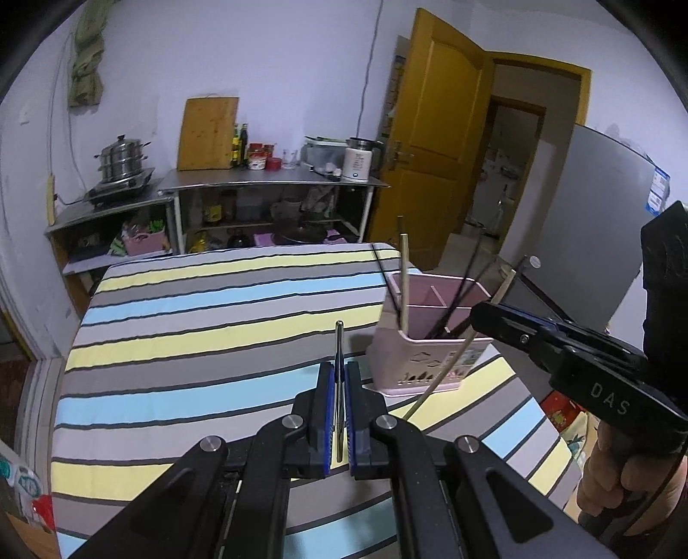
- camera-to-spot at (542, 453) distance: 26.9 cm.
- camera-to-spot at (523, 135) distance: 222.7 cm.
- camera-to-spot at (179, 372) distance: 30.6 cm.
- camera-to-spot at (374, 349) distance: 37.4 cm.
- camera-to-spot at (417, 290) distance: 35.6 cm.
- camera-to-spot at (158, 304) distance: 39.4 cm.
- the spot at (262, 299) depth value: 45.5 cm.
